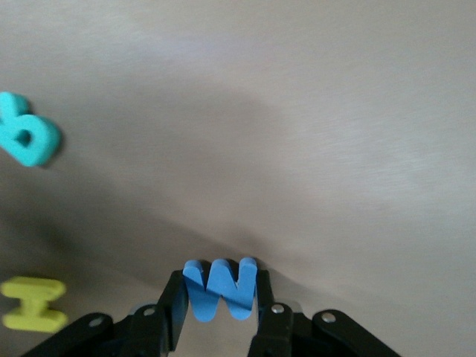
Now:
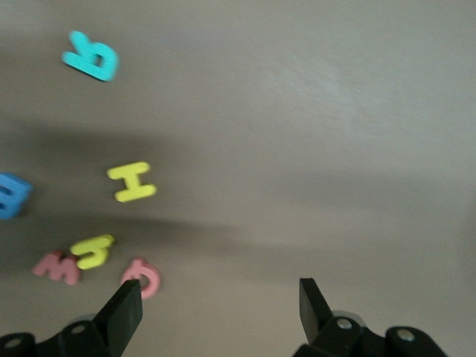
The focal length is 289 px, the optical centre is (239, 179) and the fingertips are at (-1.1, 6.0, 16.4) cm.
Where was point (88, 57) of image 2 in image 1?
[11, 131]
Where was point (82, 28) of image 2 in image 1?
[15, 88]
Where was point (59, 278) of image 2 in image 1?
out of view
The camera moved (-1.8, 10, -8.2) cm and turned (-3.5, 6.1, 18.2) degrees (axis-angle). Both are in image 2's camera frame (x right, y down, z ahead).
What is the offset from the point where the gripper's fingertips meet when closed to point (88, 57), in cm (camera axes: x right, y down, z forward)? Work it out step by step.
Match in image 1: (11, 131)
Lens distortion: small
Corrected for the turn = (11, 131) rotated by (3.5, -6.1, -18.2) degrees = (-52, 194)
Shift in x = -52 − 88 = -140 px
Pixels from centre = -52 − 239 = -291 px
Depth = (focal length × move right − pixels from centre × move ahead) / shift = (289 × (-1.8) − (-291) × (-8.2)) / (-140) = (-520.2 − 2386.2) / (-140) = -2906.4 / (-140) = 20.8 cm
Right of the camera ≈ -11.1 cm
Down from the camera ≈ -8.9 cm
Offset = (right, down, depth) − fingertips = (-11.1, -8.9, 20.8) − (-1.1, 6.0, 16.4) = (-10.0, -14.9, 4.4) cm
Between the fingers? no
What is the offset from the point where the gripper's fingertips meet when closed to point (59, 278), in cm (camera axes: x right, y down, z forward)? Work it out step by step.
Match in image 1: out of view, so can't triangulate
Depth by eye ≈ 24.9 cm
Right of the camera ≈ -15.8 cm
Down from the camera ≈ 8.6 cm
Offset = (right, down, depth) − fingertips = (-15.8, 8.6, 24.9) − (-1.1, 6.0, 16.4) = (-14.7, 2.6, 8.5) cm
Between the fingers? no
